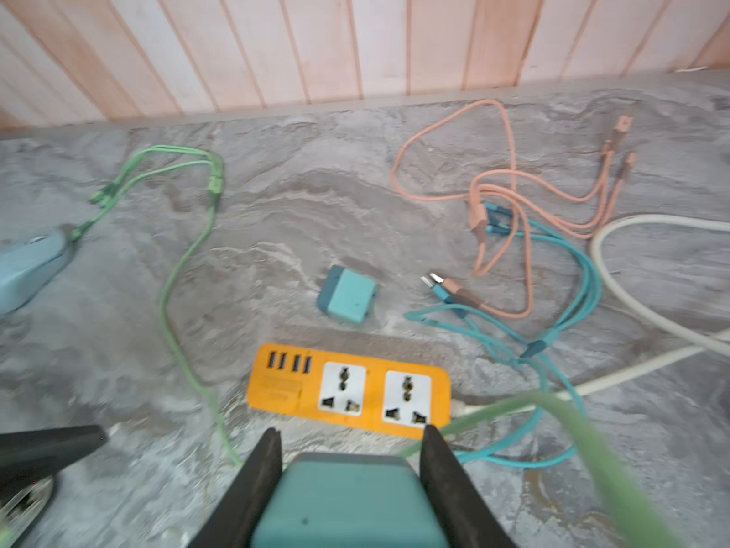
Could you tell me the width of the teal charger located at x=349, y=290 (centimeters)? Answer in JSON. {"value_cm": 4.7}
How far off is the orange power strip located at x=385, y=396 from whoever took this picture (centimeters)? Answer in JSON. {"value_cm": 23.5}
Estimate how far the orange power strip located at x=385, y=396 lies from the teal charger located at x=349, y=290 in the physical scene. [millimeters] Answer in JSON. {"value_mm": 90}
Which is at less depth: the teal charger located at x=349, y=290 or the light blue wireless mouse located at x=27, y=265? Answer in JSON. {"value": "teal charger"}
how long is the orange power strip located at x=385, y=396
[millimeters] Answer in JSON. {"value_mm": 161}
